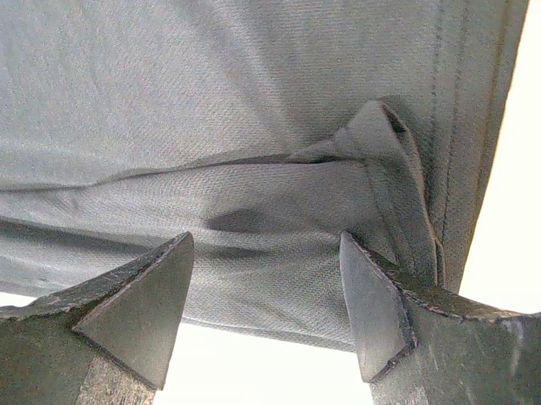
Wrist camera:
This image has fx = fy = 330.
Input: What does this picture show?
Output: It shows a gripper's two fingers at a rumpled grey cloth on a white surface.
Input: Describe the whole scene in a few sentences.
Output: A piece of dark grey fabric with stitched edges lies on a bright white surface and fills most of the view. Part of it is bunched into folds near the gripper. Two dark, worn-looking gripper fingers reach in from the bottom corners.
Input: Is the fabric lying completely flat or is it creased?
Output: It is creased, with part of it folded over.
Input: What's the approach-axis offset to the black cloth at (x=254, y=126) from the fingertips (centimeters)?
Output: approx. 2.9cm
